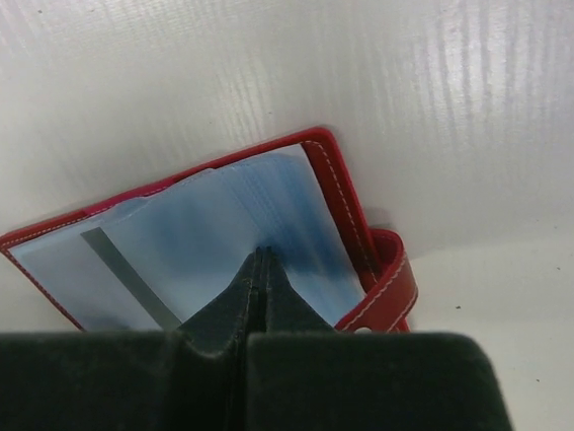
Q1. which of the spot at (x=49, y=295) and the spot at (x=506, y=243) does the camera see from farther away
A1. the spot at (x=49, y=295)

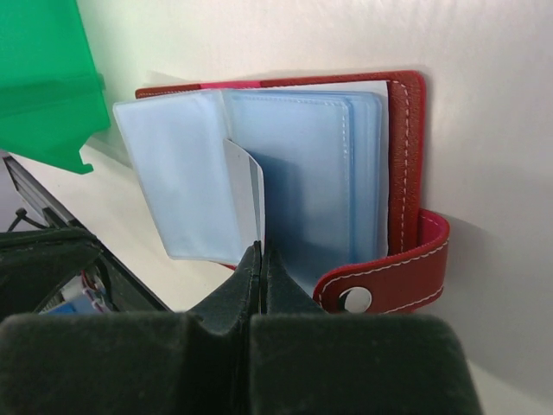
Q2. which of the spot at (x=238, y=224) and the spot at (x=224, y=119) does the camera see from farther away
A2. the spot at (x=238, y=224)

